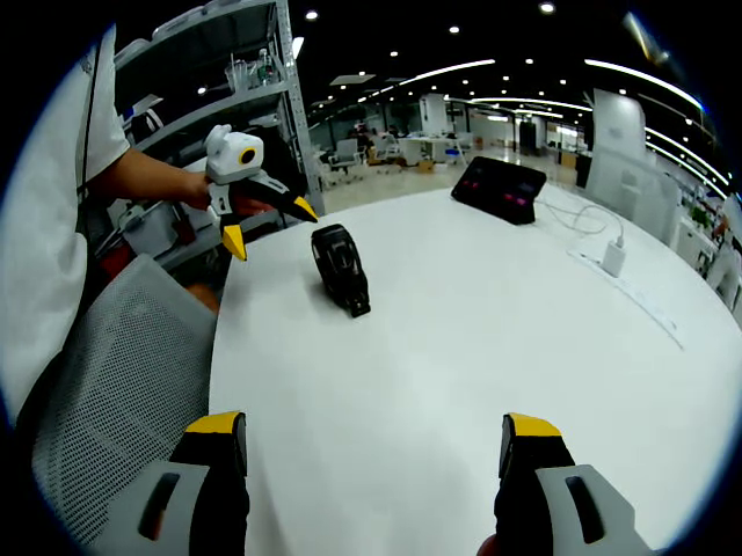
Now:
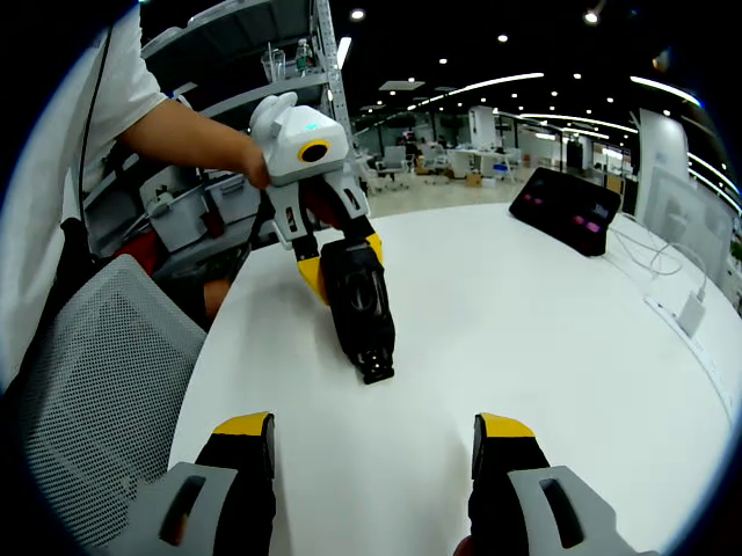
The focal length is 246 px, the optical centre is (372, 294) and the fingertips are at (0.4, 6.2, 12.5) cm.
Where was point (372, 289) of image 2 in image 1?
[351, 253]
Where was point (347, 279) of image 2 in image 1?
[334, 249]
